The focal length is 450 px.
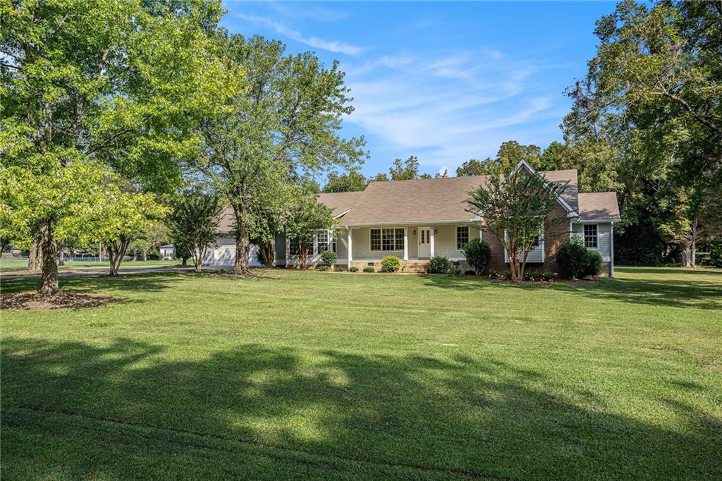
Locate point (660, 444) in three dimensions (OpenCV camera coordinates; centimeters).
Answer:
(248, 169, 372)

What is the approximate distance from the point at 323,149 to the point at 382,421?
19453 millimetres

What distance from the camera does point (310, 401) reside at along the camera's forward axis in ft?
15.1

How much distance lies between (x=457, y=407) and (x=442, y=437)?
76cm

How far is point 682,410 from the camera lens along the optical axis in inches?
176

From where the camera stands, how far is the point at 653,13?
43.9ft

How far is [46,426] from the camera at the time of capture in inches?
155

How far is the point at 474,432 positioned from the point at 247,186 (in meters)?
17.9

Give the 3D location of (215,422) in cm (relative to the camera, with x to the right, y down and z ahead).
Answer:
(-132, 164, 405)

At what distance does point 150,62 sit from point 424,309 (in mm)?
10281

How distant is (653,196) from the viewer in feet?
122

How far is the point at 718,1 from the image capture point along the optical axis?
14.5 metres

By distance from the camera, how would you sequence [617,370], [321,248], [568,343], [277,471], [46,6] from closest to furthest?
[277,471] < [617,370] < [568,343] < [46,6] < [321,248]

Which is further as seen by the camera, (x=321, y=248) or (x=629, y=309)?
(x=321, y=248)

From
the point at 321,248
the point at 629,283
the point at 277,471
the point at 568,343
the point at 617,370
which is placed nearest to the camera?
the point at 277,471

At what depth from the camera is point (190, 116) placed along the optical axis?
44.0 ft

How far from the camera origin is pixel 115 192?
1106 centimetres

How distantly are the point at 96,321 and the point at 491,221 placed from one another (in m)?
15.5

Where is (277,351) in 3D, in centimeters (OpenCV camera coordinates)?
(-124, 164, 663)

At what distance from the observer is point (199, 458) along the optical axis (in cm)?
340

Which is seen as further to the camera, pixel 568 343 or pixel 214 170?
pixel 214 170

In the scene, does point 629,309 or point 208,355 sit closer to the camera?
point 208,355

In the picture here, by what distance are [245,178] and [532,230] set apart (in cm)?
1257
